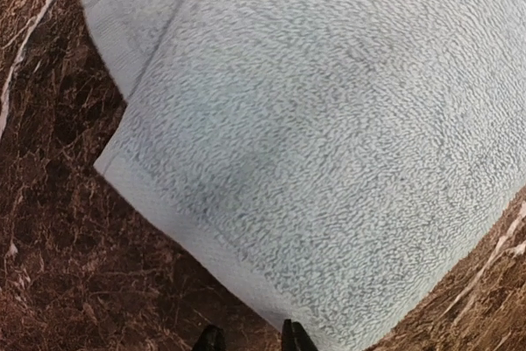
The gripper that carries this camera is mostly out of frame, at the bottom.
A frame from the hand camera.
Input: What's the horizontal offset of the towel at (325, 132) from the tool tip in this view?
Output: right: 2.3 cm
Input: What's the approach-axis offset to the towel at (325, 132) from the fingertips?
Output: roughly 3.0 cm
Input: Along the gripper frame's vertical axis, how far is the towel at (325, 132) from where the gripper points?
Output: up: 6.1 cm
